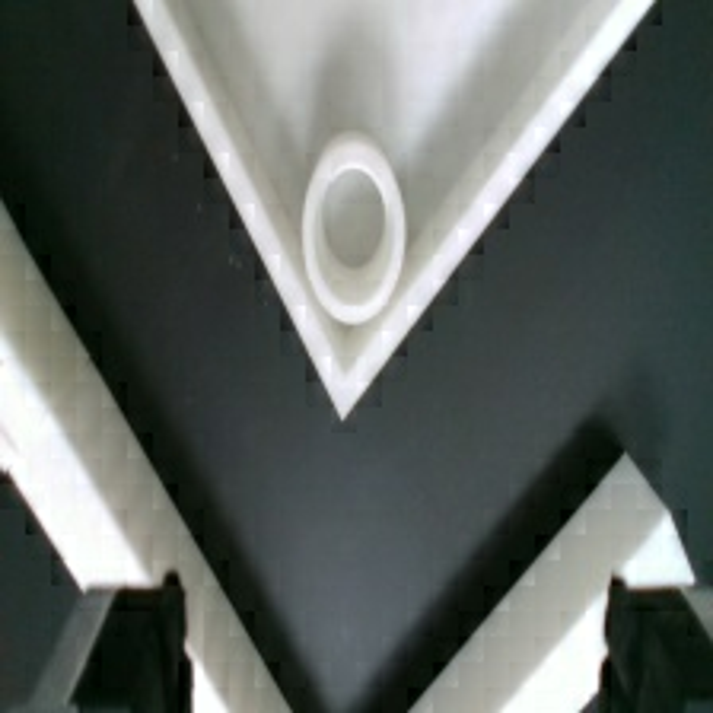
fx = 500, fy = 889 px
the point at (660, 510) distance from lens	7.3 in
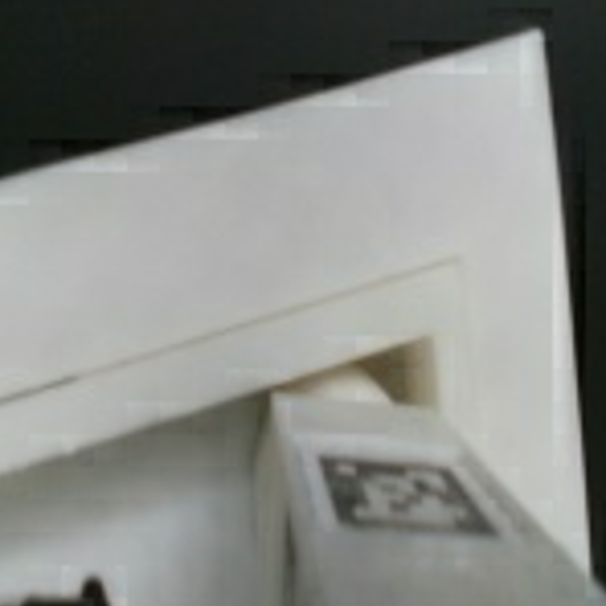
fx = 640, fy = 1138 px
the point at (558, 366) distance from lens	4.6 in
